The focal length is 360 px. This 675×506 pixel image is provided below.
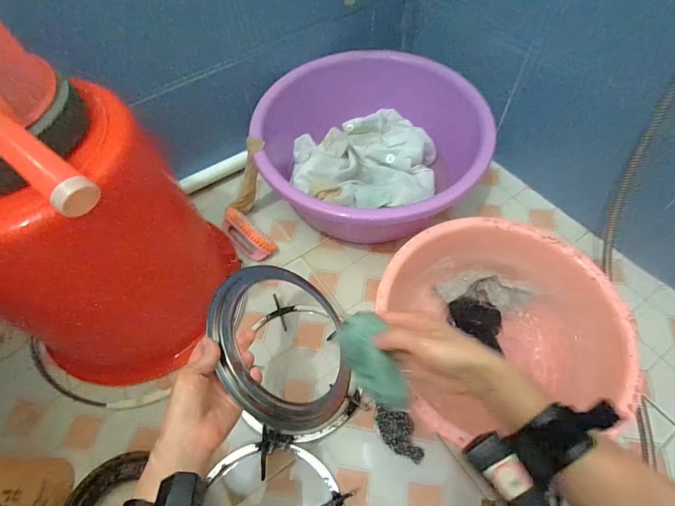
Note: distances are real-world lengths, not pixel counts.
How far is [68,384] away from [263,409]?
0.416 m

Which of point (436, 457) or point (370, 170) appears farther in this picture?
point (370, 170)

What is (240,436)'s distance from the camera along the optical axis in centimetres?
62.6

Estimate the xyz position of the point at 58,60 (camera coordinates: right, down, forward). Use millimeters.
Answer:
(-466, -322, 604)

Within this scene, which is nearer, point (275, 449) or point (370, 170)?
point (275, 449)

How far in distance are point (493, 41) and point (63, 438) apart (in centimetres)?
102.8

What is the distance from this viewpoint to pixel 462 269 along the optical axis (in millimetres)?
641

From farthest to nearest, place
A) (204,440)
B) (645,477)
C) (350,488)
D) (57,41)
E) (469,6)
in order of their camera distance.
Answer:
(469,6)
(57,41)
(350,488)
(204,440)
(645,477)

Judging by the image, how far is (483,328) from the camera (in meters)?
0.568

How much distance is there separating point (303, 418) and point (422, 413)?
0.495 feet

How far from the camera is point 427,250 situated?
60.7 cm

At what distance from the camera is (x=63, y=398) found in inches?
23.32

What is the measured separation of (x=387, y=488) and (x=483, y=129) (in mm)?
616

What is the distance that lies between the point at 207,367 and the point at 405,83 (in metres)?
0.726

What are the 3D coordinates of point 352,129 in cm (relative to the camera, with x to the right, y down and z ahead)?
(3.6, -30.4, 88.9)

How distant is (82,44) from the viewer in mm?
620

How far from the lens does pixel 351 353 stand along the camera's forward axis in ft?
1.200

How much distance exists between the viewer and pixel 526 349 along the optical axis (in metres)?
0.581

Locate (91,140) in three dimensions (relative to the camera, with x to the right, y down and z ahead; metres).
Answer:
(-0.273, -0.125, 0.402)

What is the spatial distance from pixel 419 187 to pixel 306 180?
9.02 inches

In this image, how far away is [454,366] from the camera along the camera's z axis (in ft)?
1.028

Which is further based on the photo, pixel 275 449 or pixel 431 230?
pixel 431 230

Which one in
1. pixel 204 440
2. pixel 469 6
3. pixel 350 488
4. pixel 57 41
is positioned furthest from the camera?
pixel 469 6
